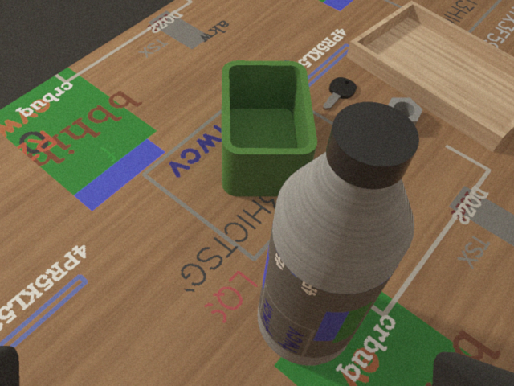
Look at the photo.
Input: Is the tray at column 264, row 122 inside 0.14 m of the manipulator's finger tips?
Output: no
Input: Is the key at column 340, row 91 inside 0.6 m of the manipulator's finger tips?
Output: yes
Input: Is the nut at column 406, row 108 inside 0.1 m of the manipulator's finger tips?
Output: no
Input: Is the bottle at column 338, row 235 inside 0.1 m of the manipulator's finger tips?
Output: yes
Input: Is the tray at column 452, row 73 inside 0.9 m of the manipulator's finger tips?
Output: yes
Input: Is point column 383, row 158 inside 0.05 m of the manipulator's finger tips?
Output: no
